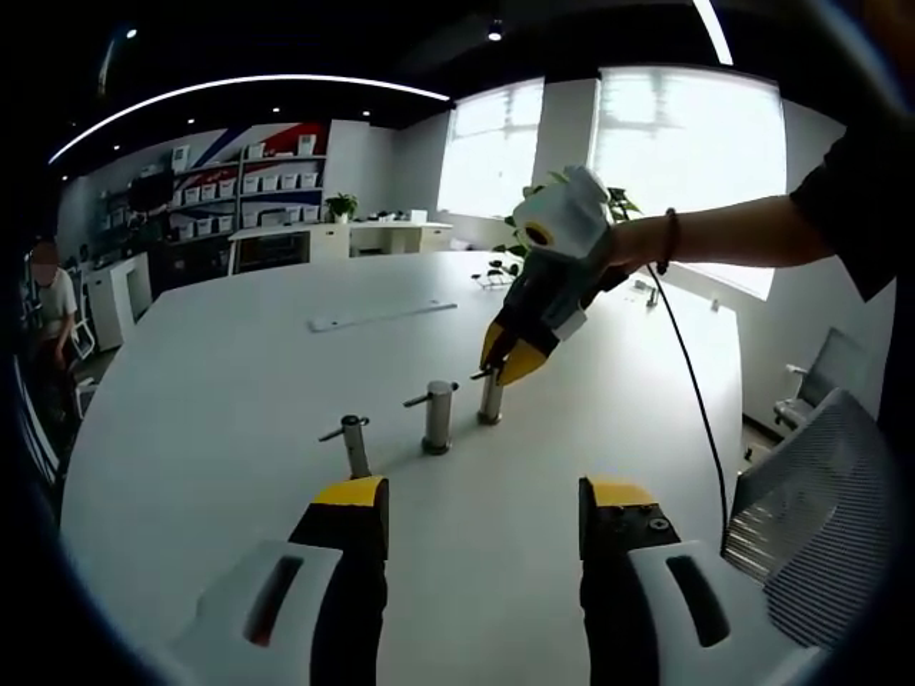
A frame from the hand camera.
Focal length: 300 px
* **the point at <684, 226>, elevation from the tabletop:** 0.23 m
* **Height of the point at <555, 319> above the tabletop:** 0.12 m
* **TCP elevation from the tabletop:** 0.10 m
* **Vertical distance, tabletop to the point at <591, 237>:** 0.19 m
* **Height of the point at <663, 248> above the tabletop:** 0.20 m
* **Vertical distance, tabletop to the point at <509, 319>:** 0.10 m
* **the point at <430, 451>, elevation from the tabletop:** 0.00 m
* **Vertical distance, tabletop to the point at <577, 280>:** 0.15 m
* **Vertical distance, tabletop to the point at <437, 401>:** 0.06 m
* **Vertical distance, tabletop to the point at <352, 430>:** 0.06 m
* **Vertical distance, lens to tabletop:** 0.20 m
